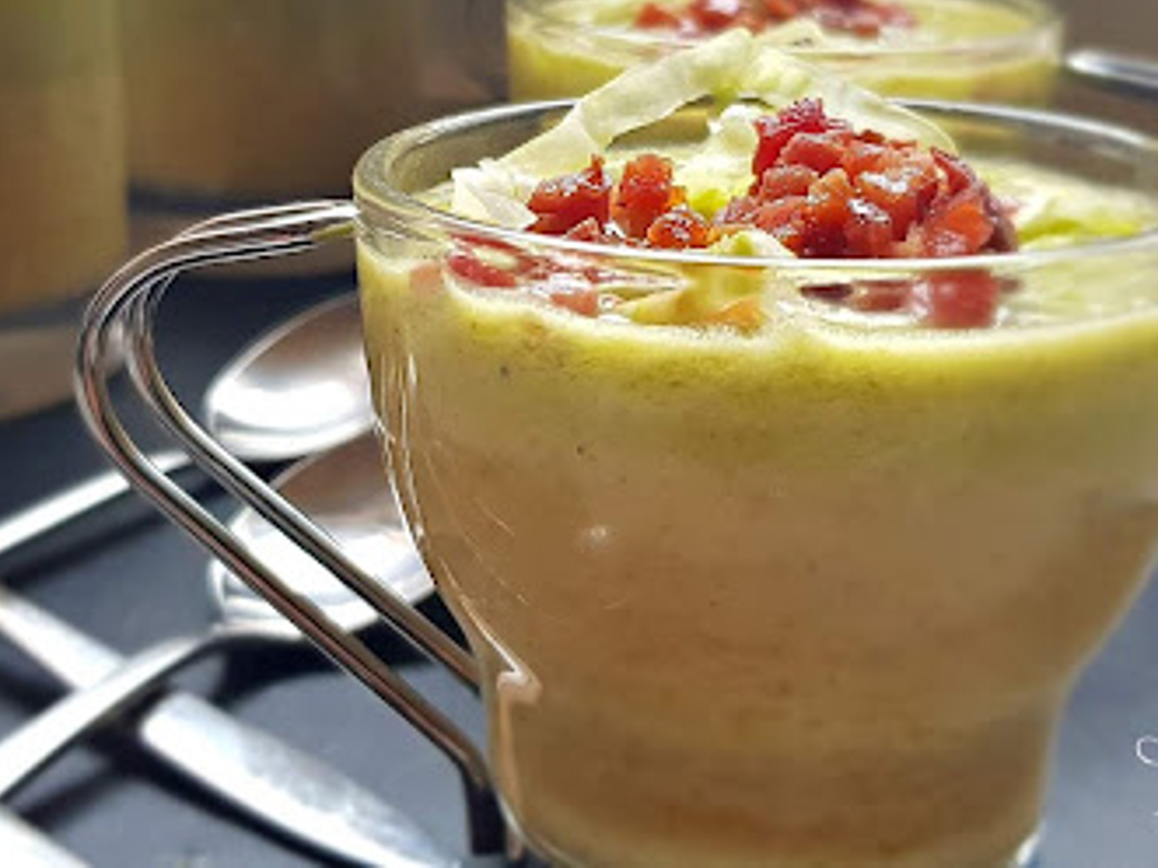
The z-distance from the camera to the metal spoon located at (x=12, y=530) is 0.348 m.
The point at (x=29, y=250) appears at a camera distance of 0.397 m.
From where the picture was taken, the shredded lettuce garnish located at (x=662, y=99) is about 0.284 m away.
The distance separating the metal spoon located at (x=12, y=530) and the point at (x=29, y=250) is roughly 0.059 m.
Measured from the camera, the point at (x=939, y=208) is 0.260 m away.
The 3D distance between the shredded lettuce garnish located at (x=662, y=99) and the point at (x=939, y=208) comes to 0.034 m.
